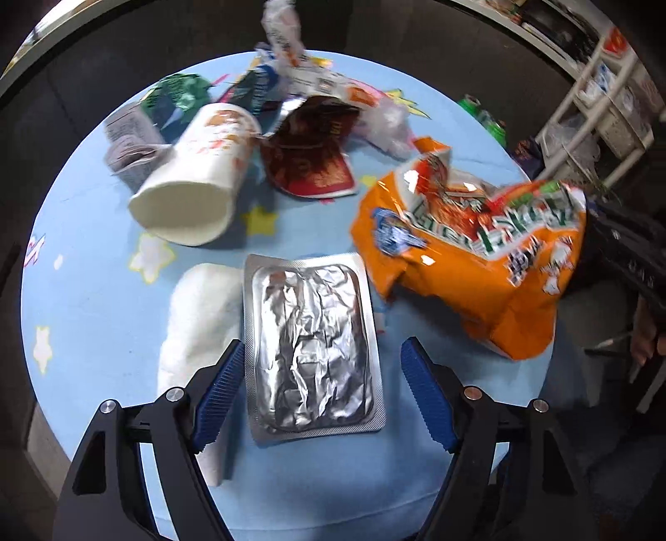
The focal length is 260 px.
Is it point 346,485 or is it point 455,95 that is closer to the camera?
point 346,485

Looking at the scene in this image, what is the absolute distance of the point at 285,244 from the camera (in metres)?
0.149

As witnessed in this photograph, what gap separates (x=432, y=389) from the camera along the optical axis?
7.5 cm

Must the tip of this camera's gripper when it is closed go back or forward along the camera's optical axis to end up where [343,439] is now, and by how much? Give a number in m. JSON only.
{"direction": "back", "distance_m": 0.019}

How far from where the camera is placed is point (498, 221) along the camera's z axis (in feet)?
0.343

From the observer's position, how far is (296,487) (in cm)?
9.9

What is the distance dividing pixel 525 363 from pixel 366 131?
0.212 meters

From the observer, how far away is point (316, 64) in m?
0.150

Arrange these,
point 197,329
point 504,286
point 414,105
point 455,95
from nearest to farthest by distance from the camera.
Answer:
point 504,286
point 197,329
point 414,105
point 455,95

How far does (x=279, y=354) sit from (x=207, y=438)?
0.056 meters

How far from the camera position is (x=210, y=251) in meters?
0.142

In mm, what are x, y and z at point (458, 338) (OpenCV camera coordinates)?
(80, 36, 138)

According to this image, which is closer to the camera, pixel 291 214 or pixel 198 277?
pixel 198 277

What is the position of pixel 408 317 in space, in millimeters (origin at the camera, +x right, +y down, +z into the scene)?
(47, 21, 140)

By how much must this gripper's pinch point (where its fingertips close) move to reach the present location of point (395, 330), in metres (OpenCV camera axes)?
(0.038, -0.006, 0.006)

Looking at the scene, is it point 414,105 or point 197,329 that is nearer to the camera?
point 197,329

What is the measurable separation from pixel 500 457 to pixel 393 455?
0.270ft

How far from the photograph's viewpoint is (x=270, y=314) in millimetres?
119

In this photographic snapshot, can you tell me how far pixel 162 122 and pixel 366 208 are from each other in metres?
0.192

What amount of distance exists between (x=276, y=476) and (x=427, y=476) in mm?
84

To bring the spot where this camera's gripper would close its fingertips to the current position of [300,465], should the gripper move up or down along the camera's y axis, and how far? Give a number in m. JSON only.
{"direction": "down", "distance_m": 0.059}

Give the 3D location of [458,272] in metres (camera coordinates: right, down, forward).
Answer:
(0.051, -0.003, 0.091)

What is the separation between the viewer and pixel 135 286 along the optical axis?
0.128m

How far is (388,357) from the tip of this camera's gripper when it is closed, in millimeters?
34

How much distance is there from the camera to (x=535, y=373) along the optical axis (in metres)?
0.132

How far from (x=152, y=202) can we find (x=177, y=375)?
0.089 metres

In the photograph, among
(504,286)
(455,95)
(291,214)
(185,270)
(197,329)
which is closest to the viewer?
(504,286)
